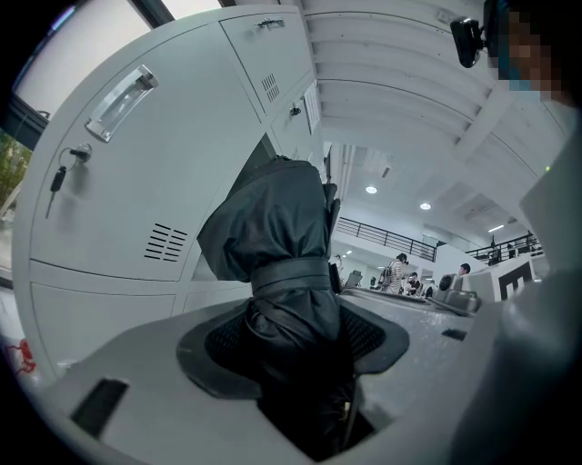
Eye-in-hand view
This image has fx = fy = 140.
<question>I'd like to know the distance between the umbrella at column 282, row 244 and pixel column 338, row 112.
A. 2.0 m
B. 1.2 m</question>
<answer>A. 2.0 m</answer>
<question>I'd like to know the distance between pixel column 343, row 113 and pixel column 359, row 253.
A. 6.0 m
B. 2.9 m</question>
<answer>A. 6.0 m</answer>
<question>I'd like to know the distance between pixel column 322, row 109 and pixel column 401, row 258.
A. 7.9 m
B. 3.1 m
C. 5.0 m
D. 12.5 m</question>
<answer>B. 3.1 m</answer>
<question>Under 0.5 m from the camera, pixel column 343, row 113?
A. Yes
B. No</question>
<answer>B. No</answer>
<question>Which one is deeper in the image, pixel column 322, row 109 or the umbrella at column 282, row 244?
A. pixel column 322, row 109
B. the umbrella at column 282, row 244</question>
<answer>A. pixel column 322, row 109</answer>
